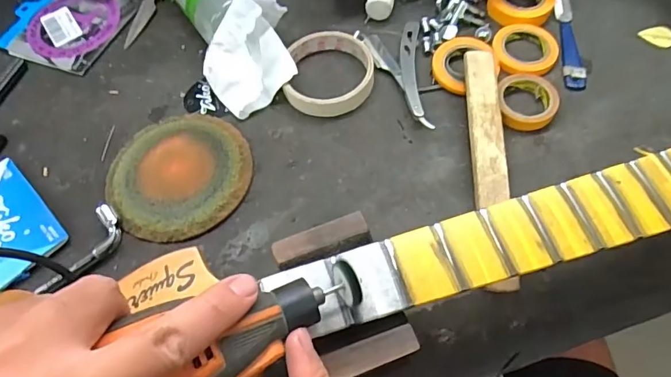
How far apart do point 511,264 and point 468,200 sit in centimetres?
10.1

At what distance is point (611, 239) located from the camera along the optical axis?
0.272m

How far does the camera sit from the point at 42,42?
1.538ft

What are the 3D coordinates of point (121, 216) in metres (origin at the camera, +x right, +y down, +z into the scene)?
(-0.171, 0.023, 0.366)

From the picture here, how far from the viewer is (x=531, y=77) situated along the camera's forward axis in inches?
15.72

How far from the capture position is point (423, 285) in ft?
0.861

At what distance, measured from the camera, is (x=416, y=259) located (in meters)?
0.269

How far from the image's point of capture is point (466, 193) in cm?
36.4

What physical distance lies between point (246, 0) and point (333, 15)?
11.6 cm

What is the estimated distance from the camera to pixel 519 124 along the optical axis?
1.243ft

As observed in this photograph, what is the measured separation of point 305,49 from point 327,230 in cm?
21.6

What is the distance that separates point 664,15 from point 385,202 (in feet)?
1.093

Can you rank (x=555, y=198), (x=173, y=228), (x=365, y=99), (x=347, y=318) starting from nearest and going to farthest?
(x=347, y=318), (x=555, y=198), (x=173, y=228), (x=365, y=99)

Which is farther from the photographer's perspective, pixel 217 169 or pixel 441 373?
pixel 217 169

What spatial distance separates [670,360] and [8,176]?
1.252 m

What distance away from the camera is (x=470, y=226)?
0.913 ft

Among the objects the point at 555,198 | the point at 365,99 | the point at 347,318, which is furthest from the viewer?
the point at 365,99

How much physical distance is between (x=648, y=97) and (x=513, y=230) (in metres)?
0.230

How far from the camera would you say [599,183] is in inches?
11.39

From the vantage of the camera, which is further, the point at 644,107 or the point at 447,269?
the point at 644,107

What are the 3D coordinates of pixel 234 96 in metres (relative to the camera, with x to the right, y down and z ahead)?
(-0.093, -0.085, 0.421)

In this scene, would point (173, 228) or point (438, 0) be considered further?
point (438, 0)

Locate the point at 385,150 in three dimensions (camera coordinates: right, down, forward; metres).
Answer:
(0.043, -0.032, 0.388)
